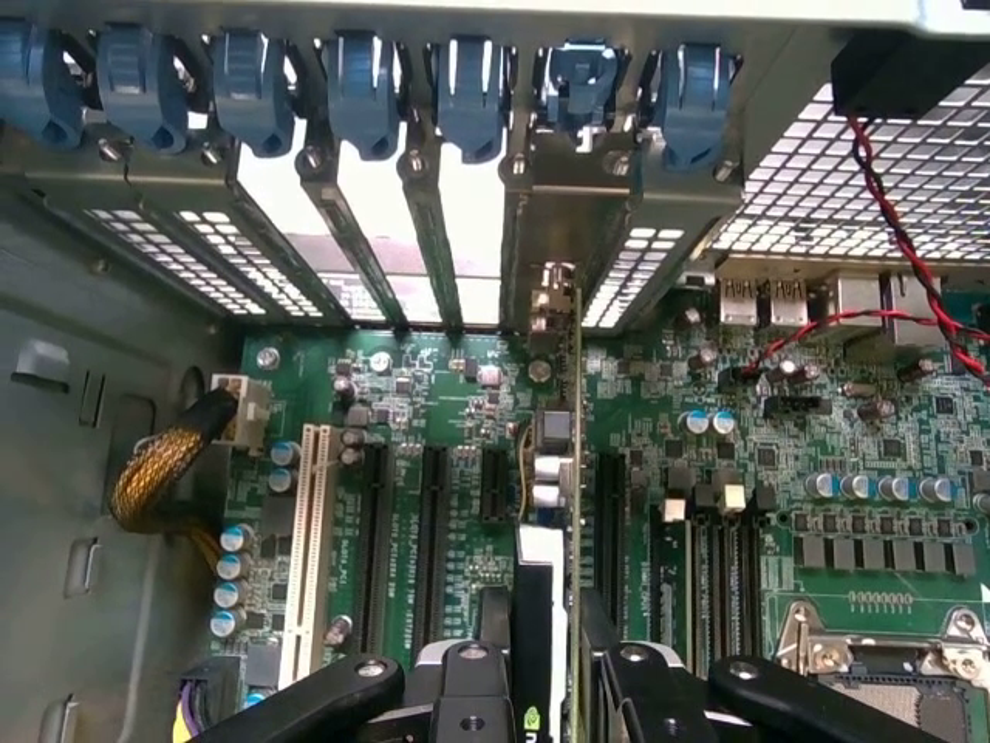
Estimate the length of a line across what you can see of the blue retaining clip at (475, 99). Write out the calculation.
Real size ≈ 1.1 cm
Edges: (438, 99), (501, 100)
Apparent size = √((501 - 438)² + (100 - 99)²) = 63 px
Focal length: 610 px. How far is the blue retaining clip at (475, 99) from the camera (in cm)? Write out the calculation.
Depth = focal length × real size / apparent size = 610 × 1.1 / 63 = 10.7 cm
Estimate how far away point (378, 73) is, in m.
0.101
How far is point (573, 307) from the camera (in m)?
0.180
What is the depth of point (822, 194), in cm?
15.6
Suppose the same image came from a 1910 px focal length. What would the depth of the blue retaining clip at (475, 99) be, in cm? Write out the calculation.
Depth = focal length × real size / apparent size = 1910 × 1.1 / 63 = 33.3 cm
